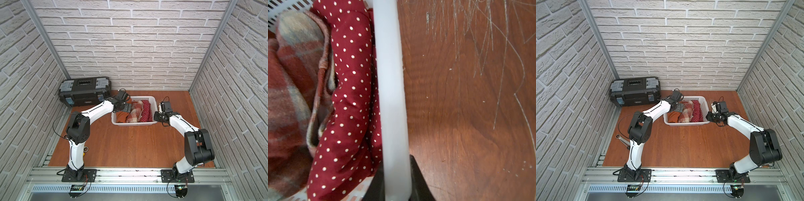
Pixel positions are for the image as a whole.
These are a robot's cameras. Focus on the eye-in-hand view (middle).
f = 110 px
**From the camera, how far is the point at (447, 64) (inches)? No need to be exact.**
6 inches.

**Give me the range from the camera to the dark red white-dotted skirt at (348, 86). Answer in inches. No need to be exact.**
6 inches.

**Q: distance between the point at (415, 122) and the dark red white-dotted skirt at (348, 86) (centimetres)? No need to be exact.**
10 centimetres.

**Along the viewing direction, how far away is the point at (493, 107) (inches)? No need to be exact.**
5 inches.

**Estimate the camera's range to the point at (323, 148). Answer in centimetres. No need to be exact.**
13 centimetres.

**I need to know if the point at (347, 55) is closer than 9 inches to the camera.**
Yes.

